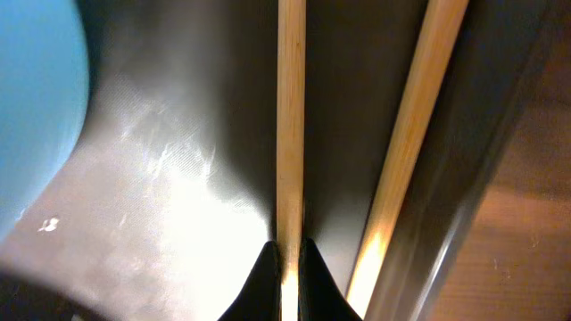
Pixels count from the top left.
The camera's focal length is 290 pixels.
Input: Give an estimate of the distance between pixel (177, 13) and the tray @ (169, 169). (Unit: cm) Number only.
Output: 4
Input: Give me the depth of the tray @ (169, 169). (Unit: cm) Number only.
Output: 9
Input: Depth estimate for pixel (448, 130), please. (Unit: cm) Number only.
Output: 8
